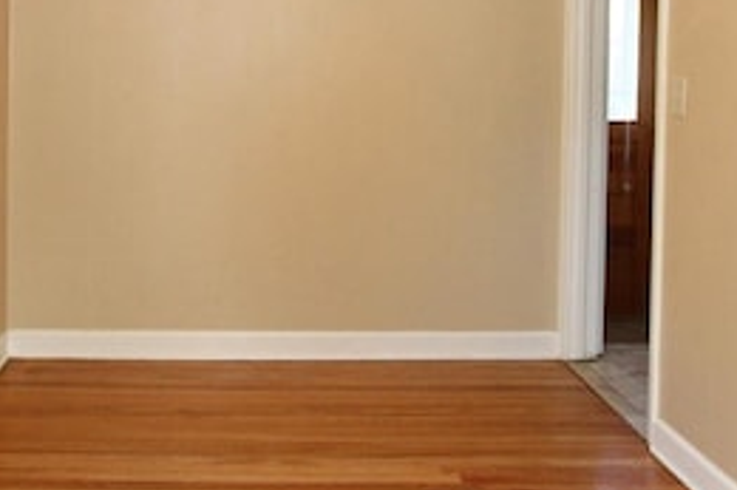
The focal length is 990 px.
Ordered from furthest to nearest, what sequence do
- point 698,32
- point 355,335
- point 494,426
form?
point 355,335, point 494,426, point 698,32

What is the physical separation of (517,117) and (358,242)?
2.98 ft

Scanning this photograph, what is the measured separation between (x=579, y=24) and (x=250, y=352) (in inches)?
81.6

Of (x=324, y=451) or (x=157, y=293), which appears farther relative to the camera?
(x=157, y=293)

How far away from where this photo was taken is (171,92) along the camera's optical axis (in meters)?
4.27

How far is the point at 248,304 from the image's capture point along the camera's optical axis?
449cm

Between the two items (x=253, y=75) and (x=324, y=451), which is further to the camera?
(x=253, y=75)

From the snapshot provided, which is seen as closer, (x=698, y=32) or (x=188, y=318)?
(x=698, y=32)

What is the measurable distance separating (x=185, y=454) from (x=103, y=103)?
167cm

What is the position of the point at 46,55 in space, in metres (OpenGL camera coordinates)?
(-1.42, 0.84, -4.17)

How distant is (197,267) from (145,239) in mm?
263

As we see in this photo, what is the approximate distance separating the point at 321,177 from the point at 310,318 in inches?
25.5

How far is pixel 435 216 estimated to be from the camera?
454 centimetres

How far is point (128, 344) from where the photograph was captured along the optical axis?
4.43m

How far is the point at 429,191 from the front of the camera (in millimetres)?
4520

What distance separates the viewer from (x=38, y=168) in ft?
13.9

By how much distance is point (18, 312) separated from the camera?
4342 millimetres

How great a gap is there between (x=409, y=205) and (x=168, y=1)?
1.41 meters

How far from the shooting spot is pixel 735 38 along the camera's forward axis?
3025mm

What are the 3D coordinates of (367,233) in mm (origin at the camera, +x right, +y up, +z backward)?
(-16, 57, -4503)

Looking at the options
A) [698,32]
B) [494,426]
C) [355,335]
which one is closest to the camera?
[698,32]

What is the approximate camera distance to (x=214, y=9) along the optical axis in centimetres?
425

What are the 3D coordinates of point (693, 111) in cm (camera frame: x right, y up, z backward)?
(102, 44, -331)
